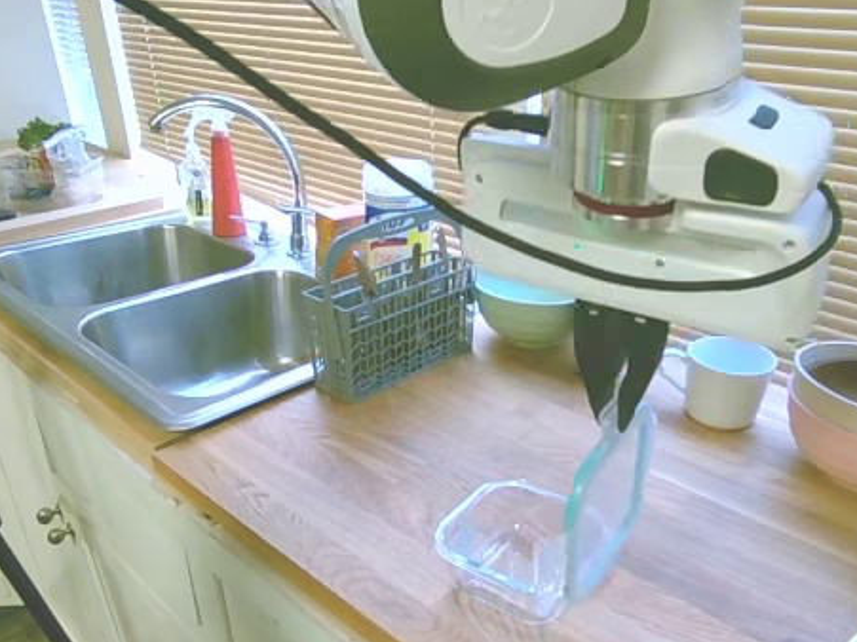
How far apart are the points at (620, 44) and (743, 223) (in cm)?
10.3
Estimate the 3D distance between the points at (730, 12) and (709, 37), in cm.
1.3
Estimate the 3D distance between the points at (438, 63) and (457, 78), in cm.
0.9
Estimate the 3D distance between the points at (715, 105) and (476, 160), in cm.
13.3
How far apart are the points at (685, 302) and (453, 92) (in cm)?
17.6
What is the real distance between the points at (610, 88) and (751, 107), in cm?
6.7
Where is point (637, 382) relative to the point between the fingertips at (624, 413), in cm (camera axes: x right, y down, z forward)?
0.0, -1.9, -3.6
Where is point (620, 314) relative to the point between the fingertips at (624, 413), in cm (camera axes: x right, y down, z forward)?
-1.6, -5.7, -5.9
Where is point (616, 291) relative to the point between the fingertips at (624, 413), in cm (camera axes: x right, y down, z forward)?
-2.2, -6.7, -7.6
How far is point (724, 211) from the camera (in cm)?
34.1
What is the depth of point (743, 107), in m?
0.33
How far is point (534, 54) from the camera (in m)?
0.27
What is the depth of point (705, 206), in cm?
34.3
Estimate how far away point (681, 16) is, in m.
0.30
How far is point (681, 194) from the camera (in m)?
0.34
